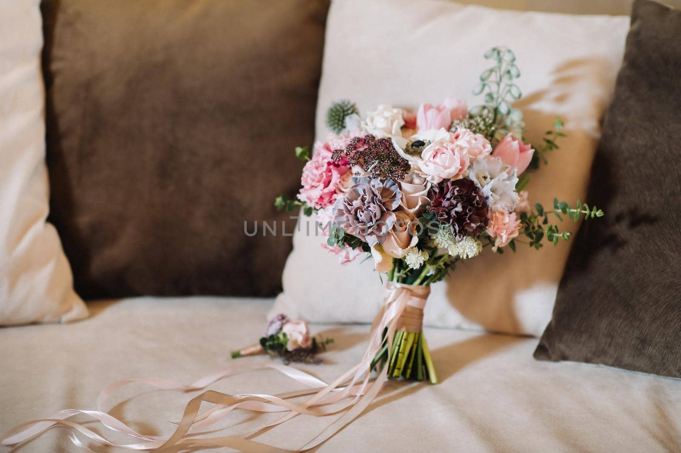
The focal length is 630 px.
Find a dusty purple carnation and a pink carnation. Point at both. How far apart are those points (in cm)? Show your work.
Dusty purple carnation: pixel (367, 209), depth: about 61.5 cm
Pink carnation: pixel (323, 173), depth: about 66.7 cm
Difference in the image plane: about 5.9 cm
Depth difference = 66.7 - 61.5 = 5.2 cm
Total distance = sqrt(difference in the image plane^2 + depth difference^2) = sqrt(5.9^2 + 5.2^2) = 7.9 cm
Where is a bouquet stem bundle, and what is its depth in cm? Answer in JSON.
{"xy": [407, 341], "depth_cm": 71.0}
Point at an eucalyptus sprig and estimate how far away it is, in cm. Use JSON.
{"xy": [499, 92], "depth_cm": 78.0}
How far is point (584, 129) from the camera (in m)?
0.783
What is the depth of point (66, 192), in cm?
85.1
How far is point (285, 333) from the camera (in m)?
0.744
